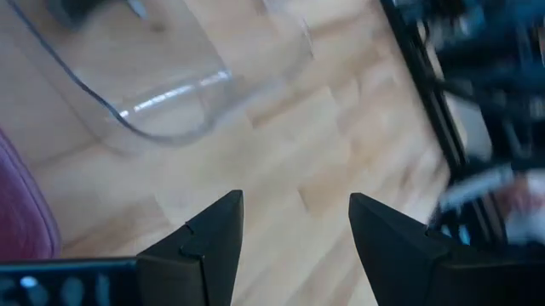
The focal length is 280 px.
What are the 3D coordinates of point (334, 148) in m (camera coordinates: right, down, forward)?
(0.083, -0.010, 0.388)

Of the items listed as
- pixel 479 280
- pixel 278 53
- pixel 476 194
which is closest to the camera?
pixel 479 280

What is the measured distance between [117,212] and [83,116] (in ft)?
0.26

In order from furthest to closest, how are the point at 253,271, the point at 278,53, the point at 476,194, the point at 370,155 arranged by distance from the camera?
1. the point at 476,194
2. the point at 370,155
3. the point at 278,53
4. the point at 253,271

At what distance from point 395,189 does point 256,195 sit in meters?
0.28

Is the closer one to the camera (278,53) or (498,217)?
(278,53)

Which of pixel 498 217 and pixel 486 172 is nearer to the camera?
pixel 486 172

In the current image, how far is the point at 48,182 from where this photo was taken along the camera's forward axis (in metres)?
0.19

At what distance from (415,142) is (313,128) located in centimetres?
28.8

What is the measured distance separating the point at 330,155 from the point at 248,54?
171 millimetres

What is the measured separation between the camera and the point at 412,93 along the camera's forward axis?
570mm

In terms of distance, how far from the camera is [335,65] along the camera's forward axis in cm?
42.1

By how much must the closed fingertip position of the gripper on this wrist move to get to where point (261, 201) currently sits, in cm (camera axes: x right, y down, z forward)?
(-2.5, 3.1, 19.1)

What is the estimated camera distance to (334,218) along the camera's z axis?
1.197 feet

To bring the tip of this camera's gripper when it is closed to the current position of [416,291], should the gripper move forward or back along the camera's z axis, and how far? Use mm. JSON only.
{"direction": "back", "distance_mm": 43}

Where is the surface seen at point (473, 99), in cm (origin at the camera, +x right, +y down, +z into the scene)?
(40.2, -11.5, 55.2)

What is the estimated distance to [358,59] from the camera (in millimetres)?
465

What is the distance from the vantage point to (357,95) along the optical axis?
0.45 meters

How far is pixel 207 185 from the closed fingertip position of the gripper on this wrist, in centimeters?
17.3

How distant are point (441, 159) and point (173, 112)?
23.00 inches

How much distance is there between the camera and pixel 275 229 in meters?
0.30

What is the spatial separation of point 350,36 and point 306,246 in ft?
1.14

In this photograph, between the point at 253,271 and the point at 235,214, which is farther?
the point at 253,271

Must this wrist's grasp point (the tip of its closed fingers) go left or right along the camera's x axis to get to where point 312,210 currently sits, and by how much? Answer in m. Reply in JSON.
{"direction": "right", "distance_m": 0.036}

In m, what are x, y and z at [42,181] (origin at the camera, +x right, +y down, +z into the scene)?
(-0.163, 0.018, 0.191)

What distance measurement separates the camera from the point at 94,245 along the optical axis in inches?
8.00

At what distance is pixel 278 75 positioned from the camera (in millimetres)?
346
